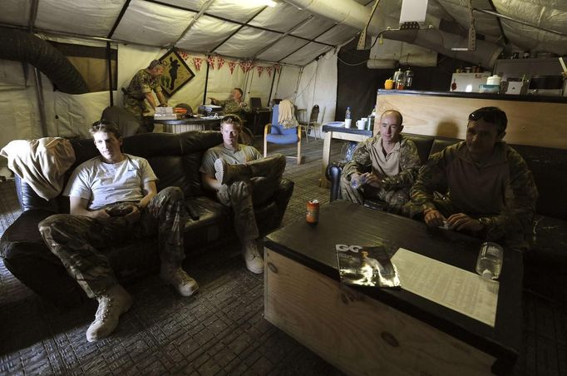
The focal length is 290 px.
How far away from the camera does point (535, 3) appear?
2678 millimetres

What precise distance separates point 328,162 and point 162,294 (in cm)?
255

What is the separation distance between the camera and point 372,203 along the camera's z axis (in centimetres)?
226

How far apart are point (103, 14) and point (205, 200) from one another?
3206 millimetres

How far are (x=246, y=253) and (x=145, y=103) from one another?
12.0 ft

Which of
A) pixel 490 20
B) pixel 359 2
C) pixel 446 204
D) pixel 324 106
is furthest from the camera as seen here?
pixel 324 106

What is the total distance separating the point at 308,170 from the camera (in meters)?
4.57

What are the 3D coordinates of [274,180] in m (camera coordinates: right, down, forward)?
(-0.07, -0.06, 2.30)

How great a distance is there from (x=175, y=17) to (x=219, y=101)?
6.74ft

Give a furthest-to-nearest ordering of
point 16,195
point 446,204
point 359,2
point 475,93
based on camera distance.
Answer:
point 359,2 > point 16,195 > point 475,93 > point 446,204

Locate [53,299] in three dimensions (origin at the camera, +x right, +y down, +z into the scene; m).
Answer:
(-1.20, 0.58, 1.53)

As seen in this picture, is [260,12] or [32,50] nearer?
[32,50]

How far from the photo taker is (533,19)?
300 cm

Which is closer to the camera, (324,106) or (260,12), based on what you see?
(260,12)

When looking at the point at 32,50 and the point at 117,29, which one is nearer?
the point at 32,50

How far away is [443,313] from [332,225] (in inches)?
27.3

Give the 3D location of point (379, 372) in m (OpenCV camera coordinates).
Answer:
(0.37, 0.72, 1.14)

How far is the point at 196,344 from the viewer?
1.43m

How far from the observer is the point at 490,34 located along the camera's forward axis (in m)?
4.68

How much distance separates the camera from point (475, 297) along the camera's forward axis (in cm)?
103

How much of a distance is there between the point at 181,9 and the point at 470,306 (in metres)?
4.76

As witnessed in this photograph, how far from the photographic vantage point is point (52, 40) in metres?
3.75

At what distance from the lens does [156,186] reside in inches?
85.4
